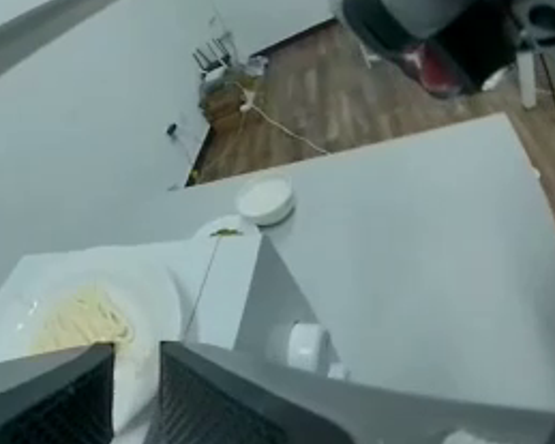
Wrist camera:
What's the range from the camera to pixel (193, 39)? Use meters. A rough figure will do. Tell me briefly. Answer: Somewhere near 2.59 m.
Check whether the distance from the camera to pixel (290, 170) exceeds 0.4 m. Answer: Yes.
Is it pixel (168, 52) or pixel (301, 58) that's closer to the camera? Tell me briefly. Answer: Pixel (168, 52) is closer to the camera.
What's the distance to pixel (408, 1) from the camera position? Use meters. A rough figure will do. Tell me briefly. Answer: It's 0.09 m away.
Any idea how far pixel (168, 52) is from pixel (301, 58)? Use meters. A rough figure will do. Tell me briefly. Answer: Around 1.30 m.
